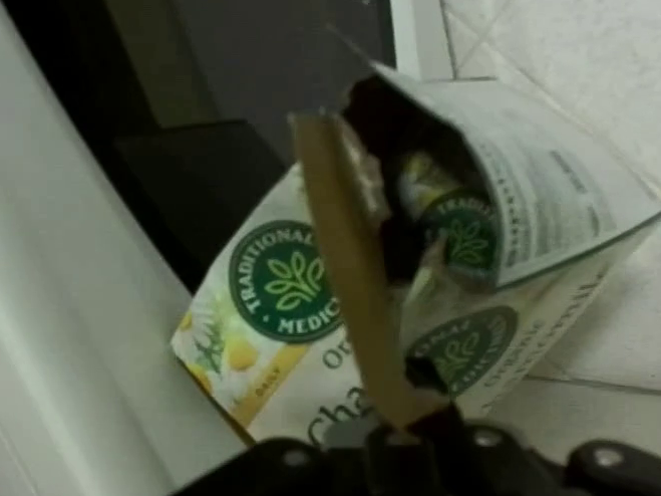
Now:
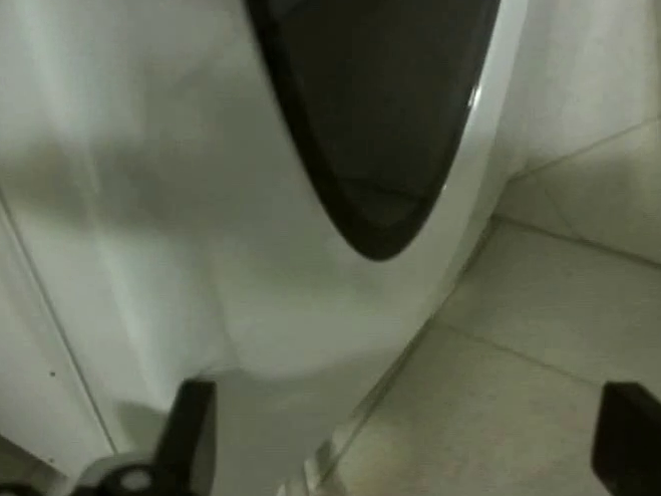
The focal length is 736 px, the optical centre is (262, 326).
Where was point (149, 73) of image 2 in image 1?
[33, 250]
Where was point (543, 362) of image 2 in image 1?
out of view
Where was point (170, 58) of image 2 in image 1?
[47, 239]
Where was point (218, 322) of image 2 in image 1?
[135, 439]
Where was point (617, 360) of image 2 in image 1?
hidden
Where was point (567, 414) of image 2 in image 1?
out of view
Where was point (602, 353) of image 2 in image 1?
hidden
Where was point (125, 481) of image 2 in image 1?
on the gripper
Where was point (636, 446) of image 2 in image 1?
on the gripper
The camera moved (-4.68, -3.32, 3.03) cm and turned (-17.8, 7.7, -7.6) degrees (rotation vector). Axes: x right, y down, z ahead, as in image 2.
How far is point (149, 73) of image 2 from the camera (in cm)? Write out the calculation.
Match in image 1: (33, 250)
Lens distortion: small
With the camera's turn undone = (33, 250) rotated by (17.8, -7.7, 7.6) degrees = (-79, -52)
Shift in x = -79 - 149 = -228 px
Pixels from centre = -79 - 262 = -341 px
Depth = (focal length * move right - pixels from centre * move ahead) / shift = (736 * (-4.68) - (-341) * 3.03) / (-228) = (-3444.48 - (-1033.23)) / (-228) = -2411.25 / (-228) = 10.6 cm
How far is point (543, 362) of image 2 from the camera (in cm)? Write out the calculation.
Match in image 1: out of view, so can't triangulate
Depth ≈ 33.5 cm
